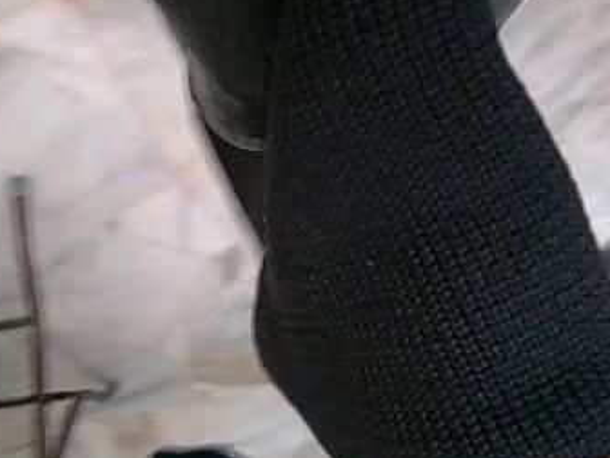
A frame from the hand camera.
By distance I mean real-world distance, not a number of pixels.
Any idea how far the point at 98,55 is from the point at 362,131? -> Estimated: 97.9 centimeters.
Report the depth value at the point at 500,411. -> 5.8 centimeters, roughly.
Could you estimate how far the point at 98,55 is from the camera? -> 96.5 centimeters from the camera.
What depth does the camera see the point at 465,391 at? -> The depth is 5.8 centimeters.
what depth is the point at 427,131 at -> It's 5.5 centimeters away.
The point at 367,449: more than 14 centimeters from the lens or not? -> No.
